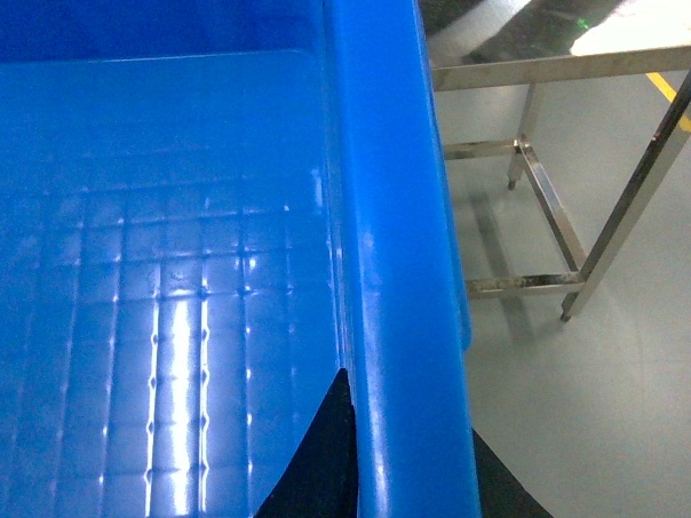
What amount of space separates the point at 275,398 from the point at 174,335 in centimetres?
5.9

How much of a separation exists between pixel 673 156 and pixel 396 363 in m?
1.04

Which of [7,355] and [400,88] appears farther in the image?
[7,355]

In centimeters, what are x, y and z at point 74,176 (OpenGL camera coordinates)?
(-14.8, 4.5, -25.4)

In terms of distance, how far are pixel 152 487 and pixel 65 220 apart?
145 millimetres

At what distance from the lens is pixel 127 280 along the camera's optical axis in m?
0.23

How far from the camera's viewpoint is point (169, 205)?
0.818 feet

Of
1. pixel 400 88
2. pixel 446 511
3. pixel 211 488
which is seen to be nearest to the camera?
pixel 446 511

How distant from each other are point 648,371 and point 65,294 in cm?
139.4

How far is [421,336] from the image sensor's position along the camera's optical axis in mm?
67

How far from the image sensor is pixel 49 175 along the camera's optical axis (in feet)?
0.83

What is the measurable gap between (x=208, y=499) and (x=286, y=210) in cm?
14.3

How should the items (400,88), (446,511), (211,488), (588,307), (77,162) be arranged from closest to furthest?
(446,511) → (400,88) → (211,488) → (77,162) → (588,307)

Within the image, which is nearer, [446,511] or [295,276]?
[446,511]

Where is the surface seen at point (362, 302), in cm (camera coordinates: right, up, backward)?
(0.2, -0.7, -6.9)

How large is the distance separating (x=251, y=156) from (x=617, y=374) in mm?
1285

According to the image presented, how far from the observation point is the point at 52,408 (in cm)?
21.3

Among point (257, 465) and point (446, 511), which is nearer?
point (446, 511)

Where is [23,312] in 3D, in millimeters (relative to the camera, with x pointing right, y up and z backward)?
(-160, -27, -229)

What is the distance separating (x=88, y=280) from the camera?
235 mm

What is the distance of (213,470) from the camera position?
20.4 centimetres

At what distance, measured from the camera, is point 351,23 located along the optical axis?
85 millimetres

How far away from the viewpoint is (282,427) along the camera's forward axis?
0.21 meters
